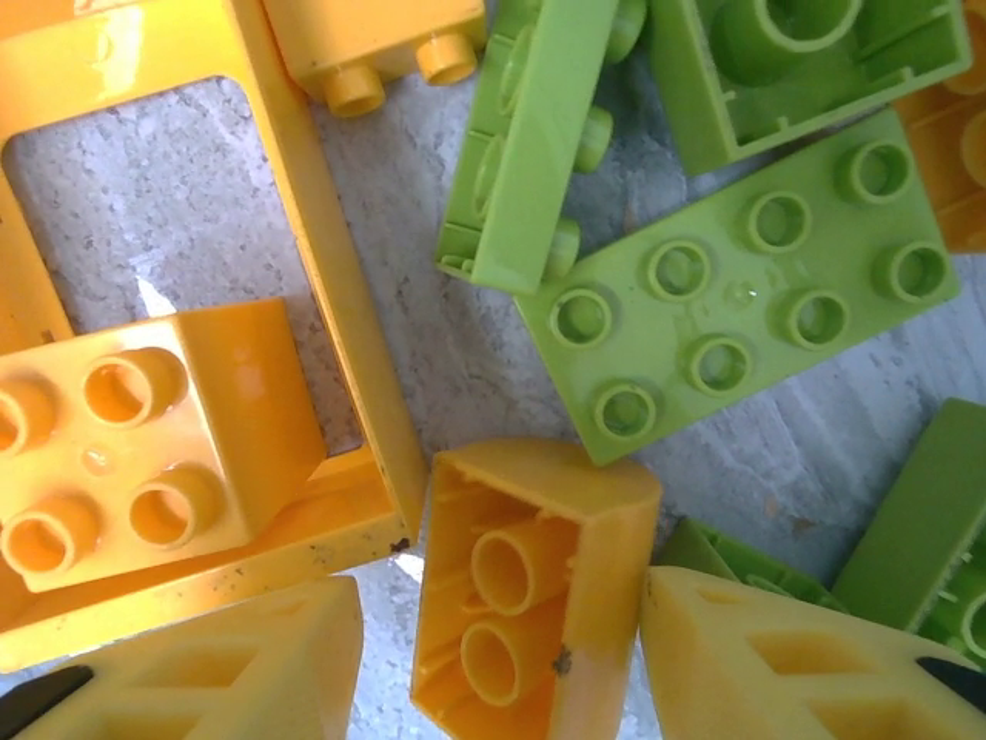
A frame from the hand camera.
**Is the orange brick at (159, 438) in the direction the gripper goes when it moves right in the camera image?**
no

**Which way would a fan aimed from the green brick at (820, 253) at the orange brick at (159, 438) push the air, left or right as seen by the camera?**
left

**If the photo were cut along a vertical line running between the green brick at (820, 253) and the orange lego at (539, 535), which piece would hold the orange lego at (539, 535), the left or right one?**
left

